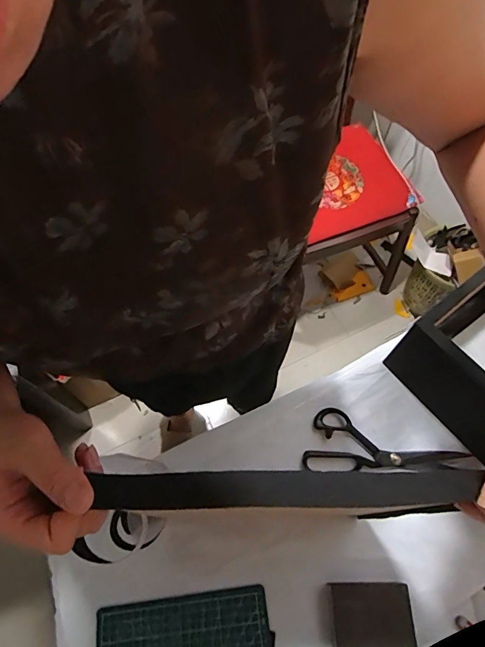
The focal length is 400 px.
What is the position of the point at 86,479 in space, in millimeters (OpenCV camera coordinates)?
(-100, 100, 256)

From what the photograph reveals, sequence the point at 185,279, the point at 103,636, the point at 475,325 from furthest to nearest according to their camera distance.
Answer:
the point at 475,325
the point at 103,636
the point at 185,279

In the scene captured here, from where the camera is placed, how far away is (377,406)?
65.2cm

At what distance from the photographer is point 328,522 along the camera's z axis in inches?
22.77

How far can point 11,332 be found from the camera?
0.286 m

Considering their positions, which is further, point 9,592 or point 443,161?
point 9,592

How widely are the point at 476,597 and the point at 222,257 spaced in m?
0.580

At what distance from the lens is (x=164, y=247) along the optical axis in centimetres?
24.1

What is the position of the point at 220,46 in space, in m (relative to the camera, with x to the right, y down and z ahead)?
(-0.009, -0.115, 0.164)

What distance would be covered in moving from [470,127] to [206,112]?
254mm

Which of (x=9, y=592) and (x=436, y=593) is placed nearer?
(x=436, y=593)

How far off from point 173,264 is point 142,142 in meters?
0.083

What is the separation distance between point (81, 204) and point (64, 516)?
194 millimetres

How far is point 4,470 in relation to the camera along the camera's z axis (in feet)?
0.870

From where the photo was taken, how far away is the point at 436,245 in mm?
1445

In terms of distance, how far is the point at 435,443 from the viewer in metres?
0.618

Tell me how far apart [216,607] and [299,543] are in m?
0.135

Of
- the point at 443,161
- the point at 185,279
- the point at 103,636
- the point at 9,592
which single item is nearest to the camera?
the point at 185,279

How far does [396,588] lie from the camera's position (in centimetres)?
52.5

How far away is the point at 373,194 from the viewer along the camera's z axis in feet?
4.233

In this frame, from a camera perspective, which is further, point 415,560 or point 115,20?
point 415,560

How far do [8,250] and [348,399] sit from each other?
22.04 inches

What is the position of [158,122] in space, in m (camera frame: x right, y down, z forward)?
(-0.039, -0.092, 0.181)
